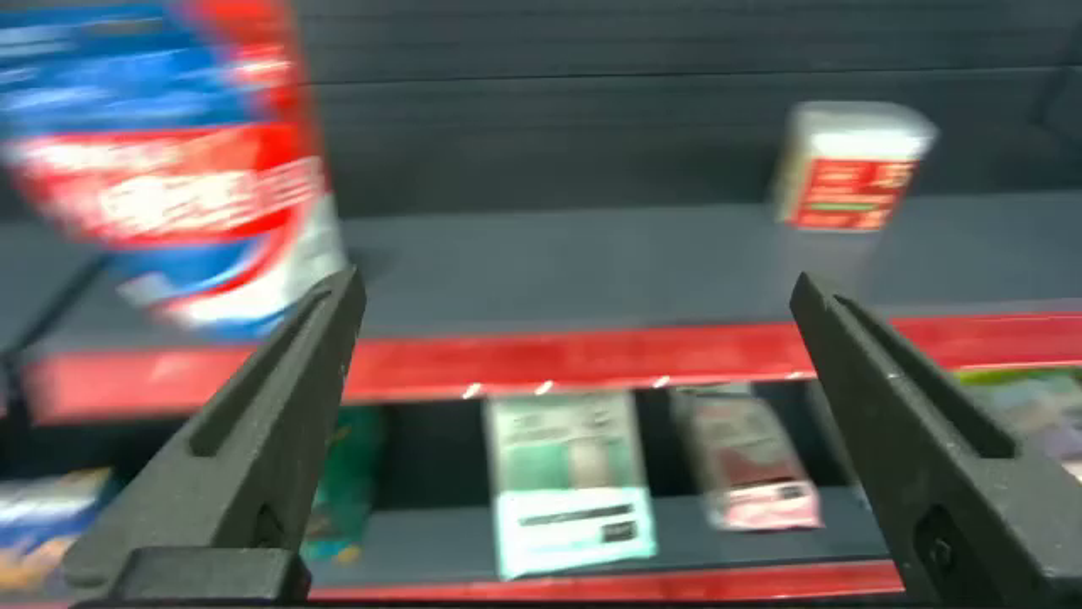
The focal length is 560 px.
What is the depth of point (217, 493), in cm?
7.2
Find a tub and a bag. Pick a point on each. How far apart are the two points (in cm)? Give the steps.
Tub: at (846, 161), depth ≈ 38.6 cm
Bag: at (169, 170), depth ≈ 30.1 cm
Offset across the image ≈ 41.8 cm
Depth offset = 38.6 - 30.1 = 8.5 cm
Distance = √(offset across the image² + depth offset²) = √(41.8² + 8.5²) = 42.7 cm
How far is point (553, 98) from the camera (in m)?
0.564
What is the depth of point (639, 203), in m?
0.466
